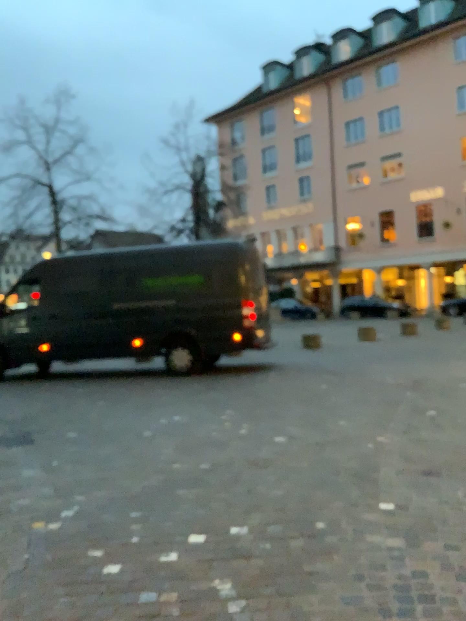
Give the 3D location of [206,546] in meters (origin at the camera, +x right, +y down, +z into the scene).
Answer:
(-0.15, 1.38, 3.00)

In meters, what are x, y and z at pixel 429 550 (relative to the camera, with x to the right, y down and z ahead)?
(1.04, 1.30, 2.77)

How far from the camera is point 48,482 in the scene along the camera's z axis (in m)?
4.36

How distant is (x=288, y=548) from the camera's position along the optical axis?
9.50 feet

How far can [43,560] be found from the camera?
9.68ft

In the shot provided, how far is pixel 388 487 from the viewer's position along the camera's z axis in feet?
12.1

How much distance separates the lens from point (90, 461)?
15.9ft

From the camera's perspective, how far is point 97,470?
457 cm

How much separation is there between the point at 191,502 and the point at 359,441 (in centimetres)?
189

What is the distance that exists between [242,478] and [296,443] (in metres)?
0.97

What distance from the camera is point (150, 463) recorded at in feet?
15.3

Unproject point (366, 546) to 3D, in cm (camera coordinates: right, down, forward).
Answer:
(73, 132, 286)

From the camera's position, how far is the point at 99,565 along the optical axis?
284 centimetres

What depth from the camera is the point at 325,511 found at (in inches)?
132
